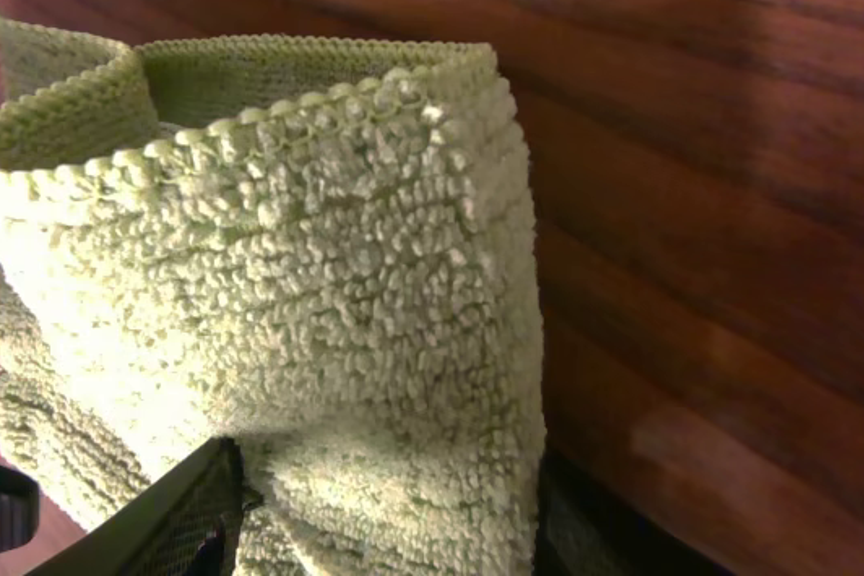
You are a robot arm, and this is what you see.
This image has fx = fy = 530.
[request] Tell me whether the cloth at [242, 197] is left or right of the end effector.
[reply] I'm going with left.
